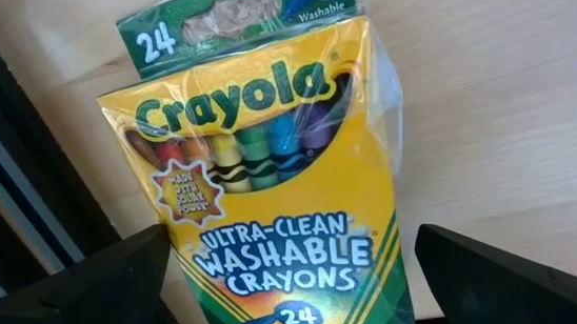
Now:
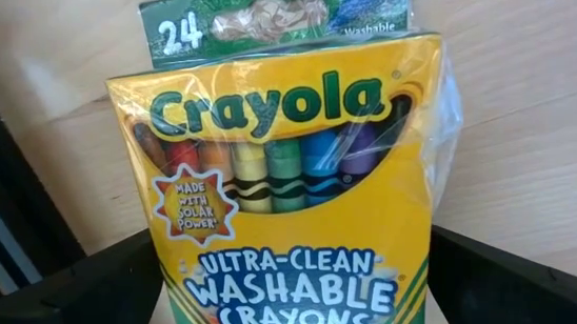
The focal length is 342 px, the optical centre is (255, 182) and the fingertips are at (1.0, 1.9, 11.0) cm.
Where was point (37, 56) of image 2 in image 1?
[49, 22]
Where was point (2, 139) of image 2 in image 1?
[23, 104]
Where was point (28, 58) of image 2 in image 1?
[41, 24]
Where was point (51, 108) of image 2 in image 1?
[65, 72]
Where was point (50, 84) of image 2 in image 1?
[62, 49]
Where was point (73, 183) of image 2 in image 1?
[88, 145]
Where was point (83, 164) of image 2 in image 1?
[97, 129]
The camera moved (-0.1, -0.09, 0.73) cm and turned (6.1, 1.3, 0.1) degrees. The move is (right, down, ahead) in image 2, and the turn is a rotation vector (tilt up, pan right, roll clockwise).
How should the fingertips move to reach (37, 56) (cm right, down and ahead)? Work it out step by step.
Same point in image 1: (49, 22)
Lens distortion: small
Without the rotation = (49, 22) rotated by (-6.1, -1.3, -0.1) degrees = (47, 63)
Disparity in x = 47 - 37 = 10 px
Pixels from centre = 47 - 255 = -208 px
Depth = (focal length × move right - pixels from centre × move ahead) / disparity = (342 × (-0.1) - (-208) × 0.73) / 10 = (-34.2 - (-151.84)) / 10 = 117.64 / 10 = 11.8 cm
Right of the camera = (x - centre x) × depth / focal length = (37 - 255) × 11.8 / 342 = -7.5 cm
Down from the camera = (y - centre y) × depth / focal length = (56 - 182) × 11.8 / 342 = -4.3 cm
Offset = (right, down, depth) - fingertips = (-7.5, -4.3, 11.8) - (1.0, 1.9, 11.0) = (-8.5, -6.2, 0.8) cm
Would the fingertips close on that exact spot? no
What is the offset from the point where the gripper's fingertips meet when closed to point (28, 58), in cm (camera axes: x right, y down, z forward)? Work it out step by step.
Same point in image 1: (41, 24)
Lens distortion: small
Without the rotation = (41, 24) rotated by (-6.1, -1.3, -0.1) degrees = (39, 65)
Disparity in x = 39 - 28 = 11 px
Pixels from centre = 39 - 255 = -216 px
Depth = (focal length × move right - pixels from centre × move ahead) / disparity = (342 × (-0.1) - (-216) × 0.73) / 11 = (-34.2 - (-157.68)) / 11 = 123.48 / 11 = 11.2 cm
Right of the camera = (x - centre x) × depth / focal length = (28 - 255) × 11.2 / 342 = -7.4 cm
Down from the camera = (y - centre y) × depth / focal length = (58 - 182) × 11.2 / 342 = -4.1 cm
Offset = (right, down, depth) - fingertips = (-7.4, -4.1, 11.2) - (1.0, 1.9, 11.0) = (-8.4, -6.0, 0.2) cm
Would the fingertips close on that exact spot? no
